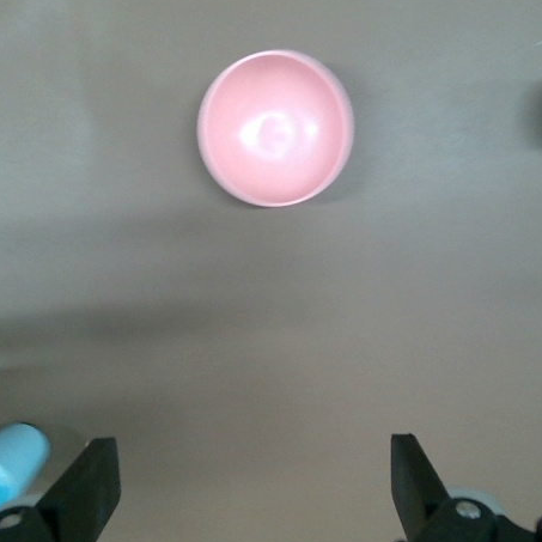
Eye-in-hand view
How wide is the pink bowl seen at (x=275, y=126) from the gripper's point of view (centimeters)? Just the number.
13.8
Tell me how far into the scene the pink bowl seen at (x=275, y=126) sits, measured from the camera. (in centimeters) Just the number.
44.7
